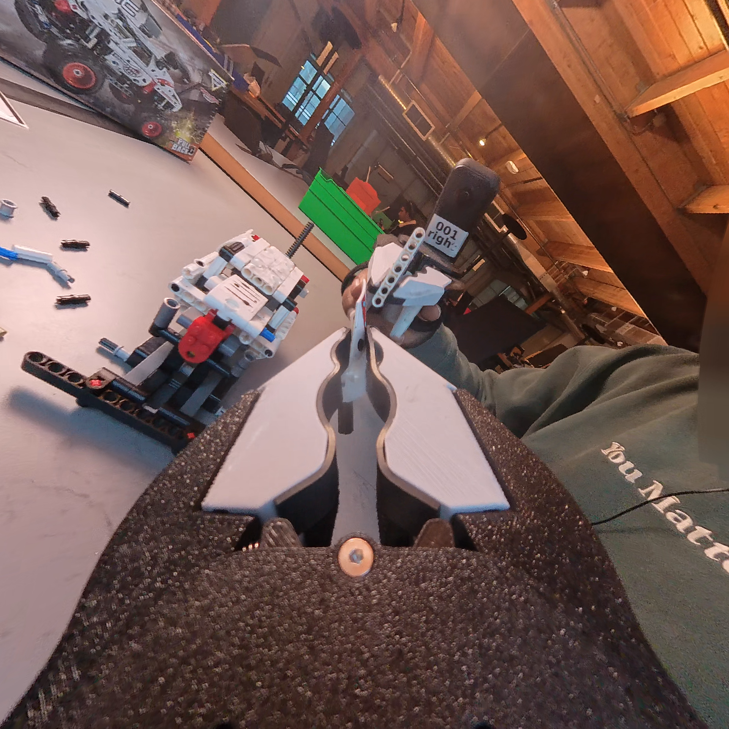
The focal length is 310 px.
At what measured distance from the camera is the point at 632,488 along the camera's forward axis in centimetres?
24.3

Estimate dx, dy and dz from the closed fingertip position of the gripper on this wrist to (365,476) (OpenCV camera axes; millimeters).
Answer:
(0, 115, 121)

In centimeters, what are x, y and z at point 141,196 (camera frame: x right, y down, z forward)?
(-23.8, -18.0, 32.7)

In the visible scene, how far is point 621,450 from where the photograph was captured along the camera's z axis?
273mm

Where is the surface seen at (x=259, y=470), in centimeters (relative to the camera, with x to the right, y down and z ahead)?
(-2.4, 2.5, 7.1)

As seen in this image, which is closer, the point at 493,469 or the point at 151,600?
the point at 151,600

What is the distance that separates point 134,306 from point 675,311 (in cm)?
556.0

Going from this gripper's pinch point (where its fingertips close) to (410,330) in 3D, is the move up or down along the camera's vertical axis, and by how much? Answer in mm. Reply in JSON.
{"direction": "up", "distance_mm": 24}

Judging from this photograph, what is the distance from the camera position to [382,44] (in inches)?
182.49

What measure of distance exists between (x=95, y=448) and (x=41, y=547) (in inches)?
1.70

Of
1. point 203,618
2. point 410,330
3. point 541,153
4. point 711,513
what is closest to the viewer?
point 203,618

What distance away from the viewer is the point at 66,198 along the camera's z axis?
0.24 m

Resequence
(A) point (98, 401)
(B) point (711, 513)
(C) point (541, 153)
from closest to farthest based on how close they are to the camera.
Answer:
(A) point (98, 401)
(B) point (711, 513)
(C) point (541, 153)

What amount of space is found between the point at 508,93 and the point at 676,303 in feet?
10.63

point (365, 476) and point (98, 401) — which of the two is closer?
point (98, 401)

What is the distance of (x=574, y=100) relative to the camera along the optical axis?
3.07m

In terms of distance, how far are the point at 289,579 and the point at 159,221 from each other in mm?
384

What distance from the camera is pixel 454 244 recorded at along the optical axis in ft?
1.02

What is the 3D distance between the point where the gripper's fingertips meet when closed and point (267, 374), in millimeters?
150

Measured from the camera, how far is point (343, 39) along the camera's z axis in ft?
14.05

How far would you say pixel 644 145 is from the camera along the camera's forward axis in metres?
3.14

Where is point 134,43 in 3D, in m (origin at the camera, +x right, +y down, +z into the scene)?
(-0.271, -0.378, 0.360)

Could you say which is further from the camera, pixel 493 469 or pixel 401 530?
pixel 401 530

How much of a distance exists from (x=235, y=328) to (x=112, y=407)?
0.07 meters

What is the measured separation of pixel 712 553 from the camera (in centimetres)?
19.1

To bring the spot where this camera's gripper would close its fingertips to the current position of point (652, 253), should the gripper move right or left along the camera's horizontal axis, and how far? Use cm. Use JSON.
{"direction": "right", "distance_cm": 339.9}

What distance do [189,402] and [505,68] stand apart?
179.38 inches
